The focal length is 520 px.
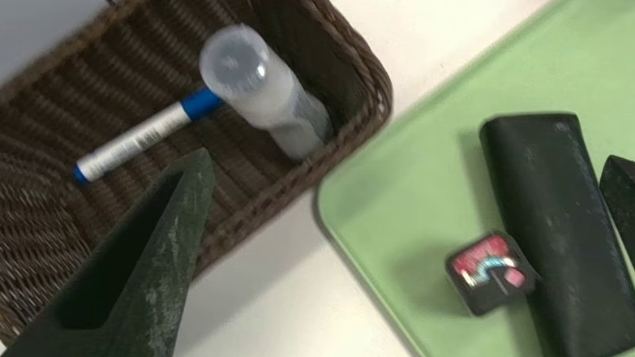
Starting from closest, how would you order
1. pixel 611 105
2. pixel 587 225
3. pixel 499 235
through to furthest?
pixel 499 235, pixel 587 225, pixel 611 105

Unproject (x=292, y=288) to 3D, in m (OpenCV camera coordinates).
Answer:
(-0.019, 0.087, 0.414)

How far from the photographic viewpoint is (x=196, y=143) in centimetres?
45.2

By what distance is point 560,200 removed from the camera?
34.2 cm

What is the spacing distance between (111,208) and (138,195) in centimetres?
2.5

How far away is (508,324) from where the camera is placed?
1.198 ft

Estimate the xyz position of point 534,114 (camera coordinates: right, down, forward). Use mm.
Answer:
(156, -46, 364)

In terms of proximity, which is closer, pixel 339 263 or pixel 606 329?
pixel 606 329

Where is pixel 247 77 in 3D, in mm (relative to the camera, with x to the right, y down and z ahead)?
(-36, -53, 279)

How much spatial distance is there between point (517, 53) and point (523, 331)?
0.222 metres

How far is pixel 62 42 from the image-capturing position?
0.389 metres

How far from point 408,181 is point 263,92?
0.549 ft

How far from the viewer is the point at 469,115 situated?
41.4 cm

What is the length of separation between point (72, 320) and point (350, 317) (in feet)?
1.095

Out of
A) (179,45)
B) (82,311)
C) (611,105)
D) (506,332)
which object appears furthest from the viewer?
(179,45)

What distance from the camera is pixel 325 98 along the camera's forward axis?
16.75 inches

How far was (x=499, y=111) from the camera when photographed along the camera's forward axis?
409mm

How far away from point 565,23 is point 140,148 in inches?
14.54

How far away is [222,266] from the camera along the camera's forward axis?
43.3 centimetres

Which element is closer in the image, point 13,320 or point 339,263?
point 13,320

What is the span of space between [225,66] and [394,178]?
0.183 meters

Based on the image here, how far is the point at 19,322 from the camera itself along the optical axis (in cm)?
34.6

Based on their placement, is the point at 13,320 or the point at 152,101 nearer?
the point at 13,320
